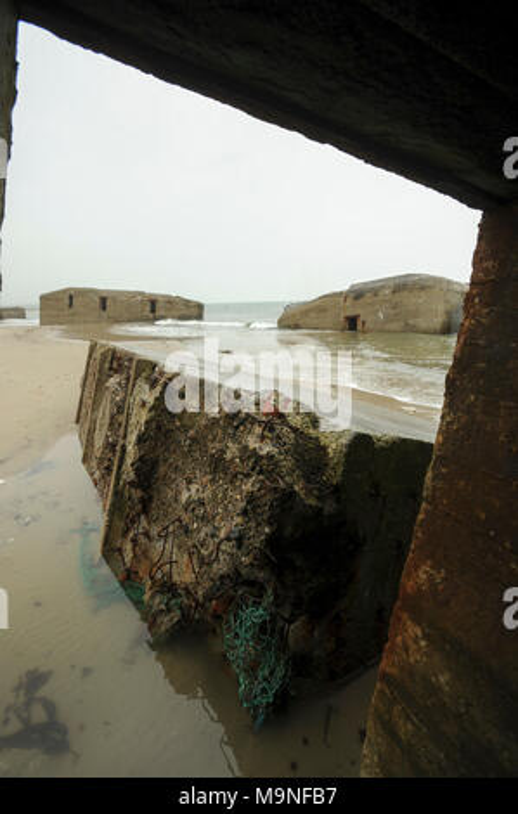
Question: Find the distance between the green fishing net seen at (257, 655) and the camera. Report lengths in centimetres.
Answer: 246.8 centimetres

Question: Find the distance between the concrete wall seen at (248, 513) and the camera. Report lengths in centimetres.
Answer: 241.9 centimetres

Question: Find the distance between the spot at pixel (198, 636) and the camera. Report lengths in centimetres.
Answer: 285.6 centimetres

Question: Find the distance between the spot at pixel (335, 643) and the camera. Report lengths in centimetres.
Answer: 256.5 centimetres

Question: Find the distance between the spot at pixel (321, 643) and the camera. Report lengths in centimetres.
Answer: 252.5 centimetres

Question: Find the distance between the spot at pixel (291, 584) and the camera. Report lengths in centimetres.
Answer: 240.9 centimetres

